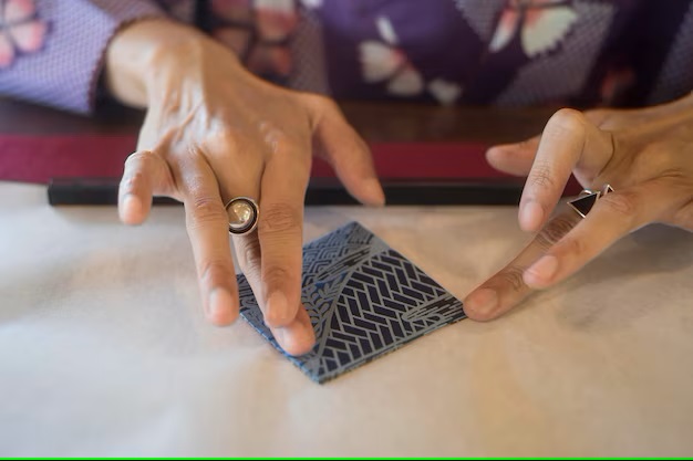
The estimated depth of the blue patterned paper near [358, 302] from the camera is 42.1 cm.
